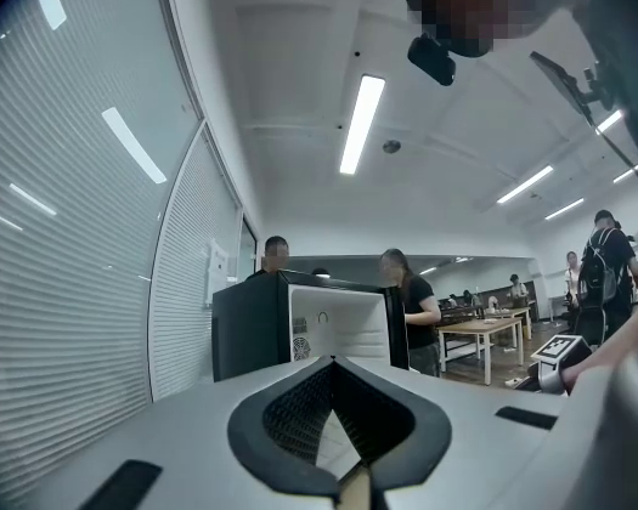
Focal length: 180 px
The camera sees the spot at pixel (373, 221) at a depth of 3.32 m.
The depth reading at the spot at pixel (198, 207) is 1.10 m.
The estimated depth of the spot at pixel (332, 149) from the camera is 2.64 m.
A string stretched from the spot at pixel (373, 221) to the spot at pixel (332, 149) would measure 1.46 m.
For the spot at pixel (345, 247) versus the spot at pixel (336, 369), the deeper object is the spot at pixel (345, 247).
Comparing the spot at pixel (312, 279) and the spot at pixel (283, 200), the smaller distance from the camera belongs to the spot at pixel (312, 279).
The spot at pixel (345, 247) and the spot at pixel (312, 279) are 2.88 m apart.
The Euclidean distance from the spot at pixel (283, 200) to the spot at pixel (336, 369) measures 3.37 m.
